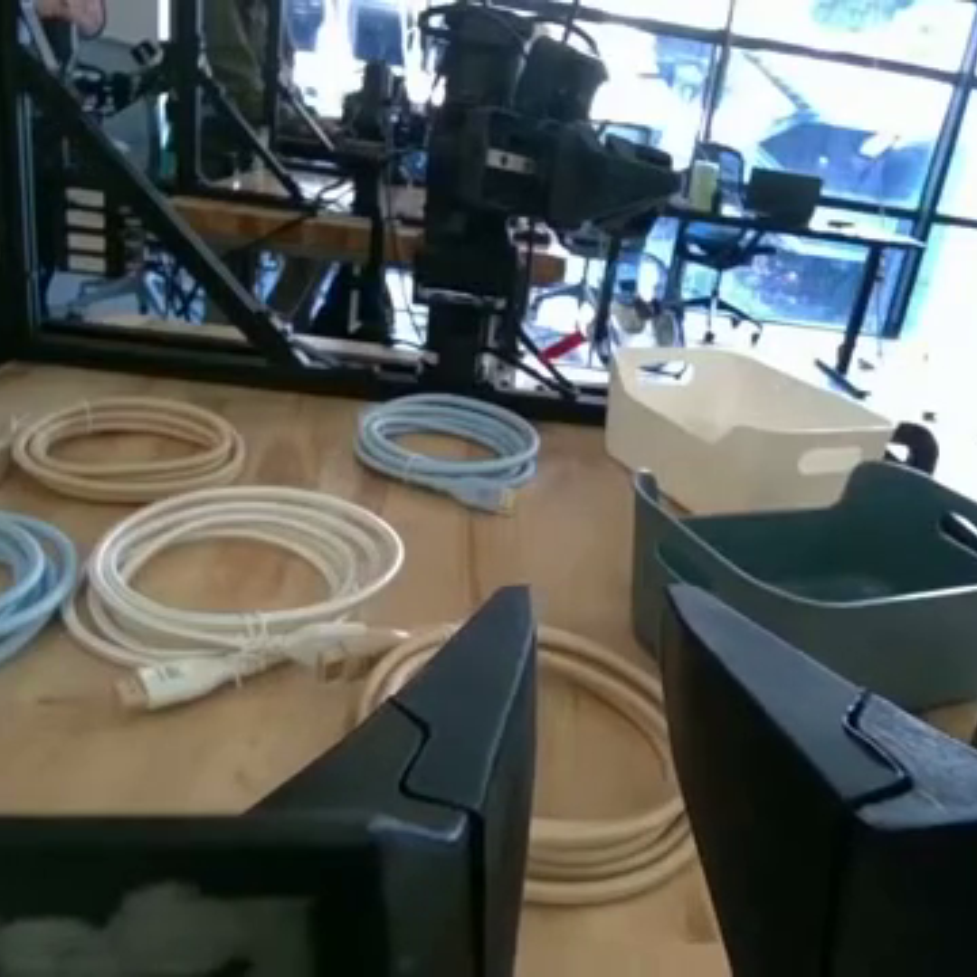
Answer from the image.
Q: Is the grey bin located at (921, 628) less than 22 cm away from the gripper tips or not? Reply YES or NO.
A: NO.
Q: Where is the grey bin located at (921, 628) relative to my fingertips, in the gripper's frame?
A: Right 15.9 cm / down 13.9 cm / forward 24.5 cm.
